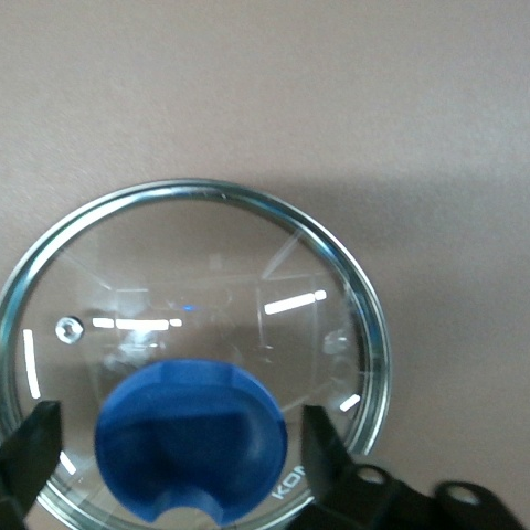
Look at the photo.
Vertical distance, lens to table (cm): 18.1
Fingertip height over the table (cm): 2.7
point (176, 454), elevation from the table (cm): 5.7
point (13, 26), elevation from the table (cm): 0.0
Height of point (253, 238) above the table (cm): 0.0
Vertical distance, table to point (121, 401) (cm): 5.7
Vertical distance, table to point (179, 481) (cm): 5.7
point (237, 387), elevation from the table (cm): 5.9
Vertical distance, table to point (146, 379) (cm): 5.8
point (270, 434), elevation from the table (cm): 5.8
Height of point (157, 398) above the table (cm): 5.9
